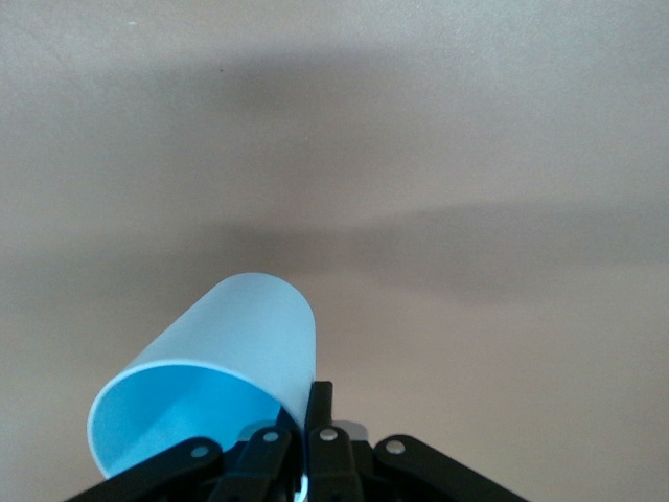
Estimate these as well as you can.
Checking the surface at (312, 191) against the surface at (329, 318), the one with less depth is the surface at (312, 191).
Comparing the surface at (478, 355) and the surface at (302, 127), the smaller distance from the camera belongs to the surface at (302, 127).
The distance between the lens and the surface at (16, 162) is 28 cm.
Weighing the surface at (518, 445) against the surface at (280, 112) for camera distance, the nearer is the surface at (280, 112).
